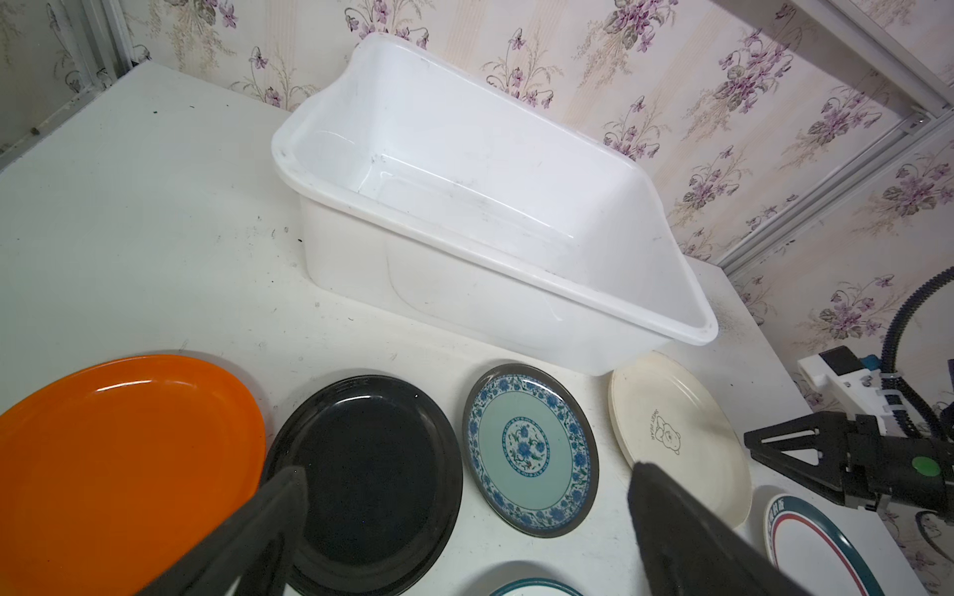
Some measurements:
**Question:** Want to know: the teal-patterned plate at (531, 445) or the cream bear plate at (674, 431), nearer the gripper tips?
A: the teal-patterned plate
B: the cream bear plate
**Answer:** A: the teal-patterned plate

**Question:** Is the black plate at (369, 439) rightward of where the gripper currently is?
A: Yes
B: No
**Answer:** B: No

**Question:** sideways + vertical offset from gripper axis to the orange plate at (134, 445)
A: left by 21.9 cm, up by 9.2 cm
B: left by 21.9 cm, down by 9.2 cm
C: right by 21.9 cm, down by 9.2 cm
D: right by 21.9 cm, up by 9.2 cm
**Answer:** B: left by 21.9 cm, down by 9.2 cm

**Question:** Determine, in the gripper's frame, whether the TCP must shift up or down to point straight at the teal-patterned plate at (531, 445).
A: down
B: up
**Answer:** A: down

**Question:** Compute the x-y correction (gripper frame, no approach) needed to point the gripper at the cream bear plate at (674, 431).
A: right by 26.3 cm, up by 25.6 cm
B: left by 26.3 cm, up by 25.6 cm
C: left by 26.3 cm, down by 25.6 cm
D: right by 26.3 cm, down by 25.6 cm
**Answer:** D: right by 26.3 cm, down by 25.6 cm

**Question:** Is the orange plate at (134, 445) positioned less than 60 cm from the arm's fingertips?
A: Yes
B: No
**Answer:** A: Yes

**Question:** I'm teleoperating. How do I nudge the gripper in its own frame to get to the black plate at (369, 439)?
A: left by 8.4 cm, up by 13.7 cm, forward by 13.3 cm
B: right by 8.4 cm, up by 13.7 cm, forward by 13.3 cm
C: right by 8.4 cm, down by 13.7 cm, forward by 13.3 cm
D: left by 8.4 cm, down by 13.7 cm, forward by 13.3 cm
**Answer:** D: left by 8.4 cm, down by 13.7 cm, forward by 13.3 cm

